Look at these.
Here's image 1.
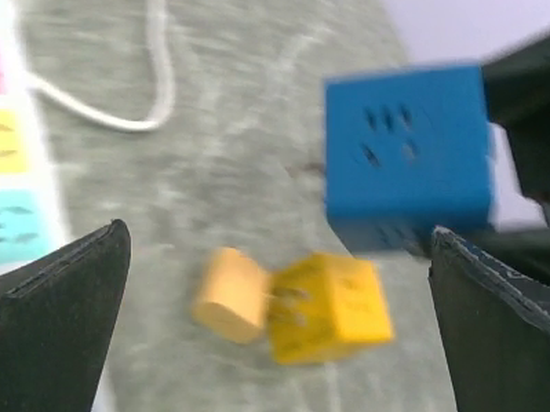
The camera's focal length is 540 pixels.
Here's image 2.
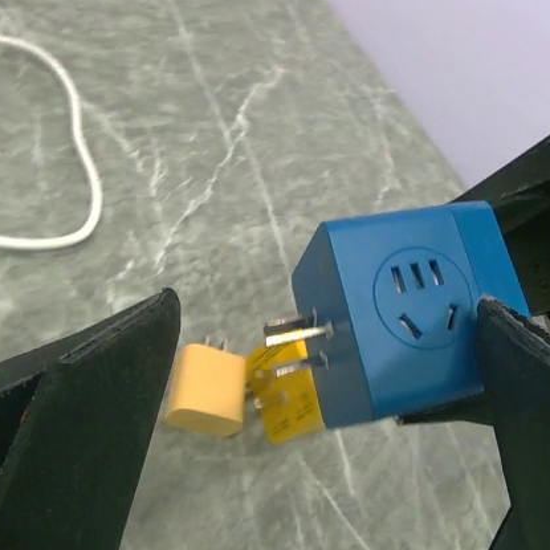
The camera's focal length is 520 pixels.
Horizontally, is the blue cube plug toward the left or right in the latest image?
Right.
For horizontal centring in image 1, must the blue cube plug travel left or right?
Left.
